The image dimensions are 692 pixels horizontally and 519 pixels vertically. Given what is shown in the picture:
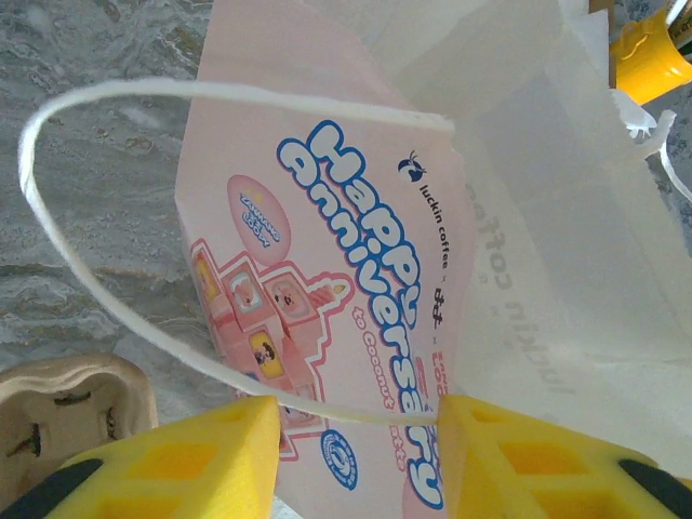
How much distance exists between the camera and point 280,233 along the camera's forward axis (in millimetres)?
180

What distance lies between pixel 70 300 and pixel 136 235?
0.069m

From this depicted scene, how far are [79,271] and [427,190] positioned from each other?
1.028 feet

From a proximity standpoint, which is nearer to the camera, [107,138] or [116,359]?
[116,359]

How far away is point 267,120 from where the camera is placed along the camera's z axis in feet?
0.537

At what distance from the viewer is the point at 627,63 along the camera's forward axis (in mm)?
495

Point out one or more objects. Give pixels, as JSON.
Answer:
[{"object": "white string handle", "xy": [174, 85]}]

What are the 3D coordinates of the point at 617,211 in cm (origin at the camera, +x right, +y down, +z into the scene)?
(8.8, -1.6, 13.9)

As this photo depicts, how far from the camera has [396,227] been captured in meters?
0.131

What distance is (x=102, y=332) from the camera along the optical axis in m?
0.329

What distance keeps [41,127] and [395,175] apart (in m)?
0.346

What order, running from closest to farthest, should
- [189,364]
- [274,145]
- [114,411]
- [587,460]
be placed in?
[587,460] < [274,145] < [114,411] < [189,364]

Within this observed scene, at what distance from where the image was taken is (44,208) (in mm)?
325

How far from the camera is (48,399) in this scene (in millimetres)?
288

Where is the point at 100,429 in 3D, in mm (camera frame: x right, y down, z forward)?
(-173, 117, 289)

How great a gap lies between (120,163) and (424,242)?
32.3 centimetres

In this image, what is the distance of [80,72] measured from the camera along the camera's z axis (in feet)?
1.162
